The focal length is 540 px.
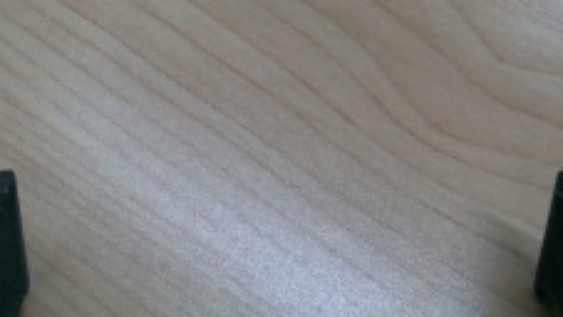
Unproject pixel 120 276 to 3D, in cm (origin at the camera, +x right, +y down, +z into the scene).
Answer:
(-2.9, 2.1, 9.6)

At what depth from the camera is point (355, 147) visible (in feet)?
0.367

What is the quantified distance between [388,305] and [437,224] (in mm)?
19

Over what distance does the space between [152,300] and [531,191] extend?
0.250 ft

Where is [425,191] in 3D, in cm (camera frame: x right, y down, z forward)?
(2.8, 0.7, 10.9)

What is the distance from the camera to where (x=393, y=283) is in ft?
0.327

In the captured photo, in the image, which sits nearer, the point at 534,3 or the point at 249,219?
the point at 249,219

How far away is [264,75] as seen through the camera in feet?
0.388

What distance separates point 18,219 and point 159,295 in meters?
0.029

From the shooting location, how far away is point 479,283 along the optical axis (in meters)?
0.101

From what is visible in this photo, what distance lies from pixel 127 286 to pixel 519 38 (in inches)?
4.01

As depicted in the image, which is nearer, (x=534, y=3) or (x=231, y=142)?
(x=231, y=142)

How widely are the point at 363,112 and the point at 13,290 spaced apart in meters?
0.075

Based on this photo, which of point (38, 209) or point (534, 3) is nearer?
point (38, 209)

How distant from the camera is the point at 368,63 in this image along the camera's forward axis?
0.400 ft

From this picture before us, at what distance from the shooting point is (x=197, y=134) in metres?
0.110

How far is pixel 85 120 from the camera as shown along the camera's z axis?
11.0 centimetres

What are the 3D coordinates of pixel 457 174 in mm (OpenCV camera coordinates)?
(35, 3, 111)

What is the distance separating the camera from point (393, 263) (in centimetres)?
10.1

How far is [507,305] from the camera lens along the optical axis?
9.9 cm

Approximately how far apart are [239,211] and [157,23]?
0.050m
